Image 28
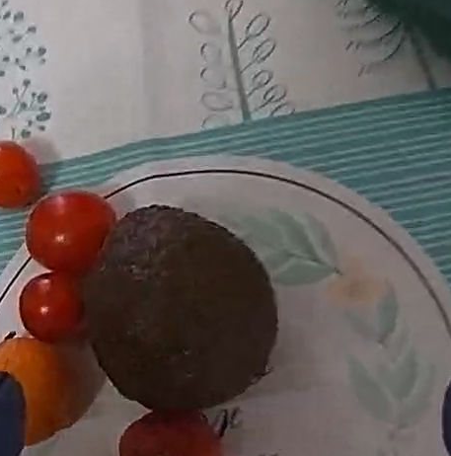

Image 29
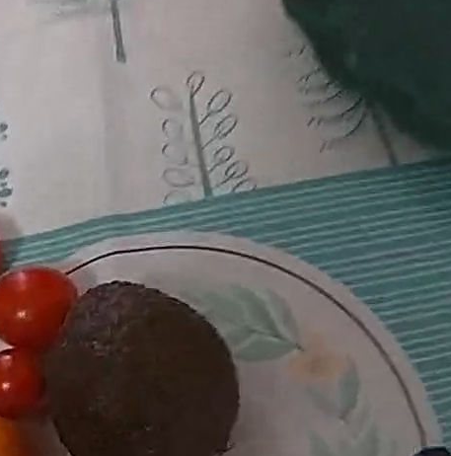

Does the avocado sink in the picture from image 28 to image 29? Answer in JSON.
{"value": "yes"}
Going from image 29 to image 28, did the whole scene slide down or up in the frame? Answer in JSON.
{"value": "up"}
